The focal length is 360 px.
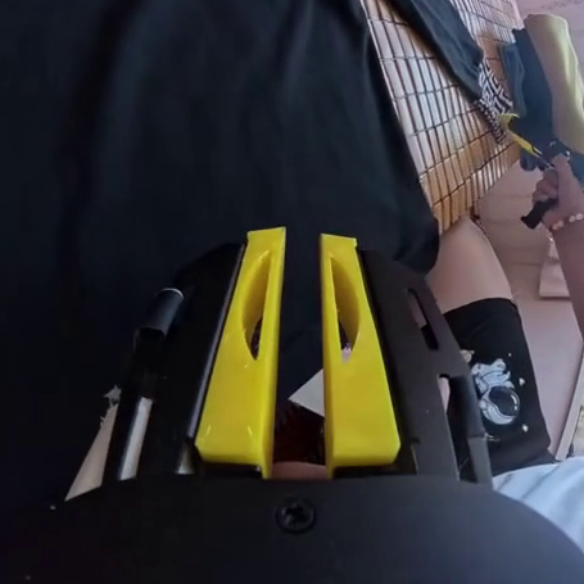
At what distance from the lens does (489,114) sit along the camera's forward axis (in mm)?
433

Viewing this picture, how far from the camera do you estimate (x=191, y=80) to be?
163mm

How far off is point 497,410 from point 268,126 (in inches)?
11.89

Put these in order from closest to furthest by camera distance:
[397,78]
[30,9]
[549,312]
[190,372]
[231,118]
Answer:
[190,372] → [30,9] → [231,118] → [397,78] → [549,312]

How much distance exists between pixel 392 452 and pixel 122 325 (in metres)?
0.135

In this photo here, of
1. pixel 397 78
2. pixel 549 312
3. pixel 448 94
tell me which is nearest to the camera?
pixel 397 78

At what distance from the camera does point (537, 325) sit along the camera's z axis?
3.950 feet

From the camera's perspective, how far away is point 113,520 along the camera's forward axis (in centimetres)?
5.0

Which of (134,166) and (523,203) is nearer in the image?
(134,166)

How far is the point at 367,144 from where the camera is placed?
25.5 cm

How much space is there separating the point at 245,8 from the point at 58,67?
0.391 ft

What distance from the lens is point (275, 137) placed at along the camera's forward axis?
201 mm

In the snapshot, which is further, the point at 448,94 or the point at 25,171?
the point at 448,94

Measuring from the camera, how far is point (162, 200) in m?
0.163

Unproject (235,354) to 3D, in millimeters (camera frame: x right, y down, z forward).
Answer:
(-13, 14, 82)

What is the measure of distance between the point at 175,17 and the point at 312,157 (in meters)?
0.119

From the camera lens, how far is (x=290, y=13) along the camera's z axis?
19.5cm

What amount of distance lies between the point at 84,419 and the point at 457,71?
49.1 cm

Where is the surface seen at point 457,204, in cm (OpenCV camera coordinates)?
(19.5, -9.9, 39.0)

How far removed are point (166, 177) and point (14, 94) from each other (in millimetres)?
82

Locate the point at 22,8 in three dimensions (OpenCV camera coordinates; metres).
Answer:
(-0.125, -0.120, 0.102)

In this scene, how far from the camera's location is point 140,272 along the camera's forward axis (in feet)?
0.528

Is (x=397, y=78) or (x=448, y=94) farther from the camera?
(x=448, y=94)
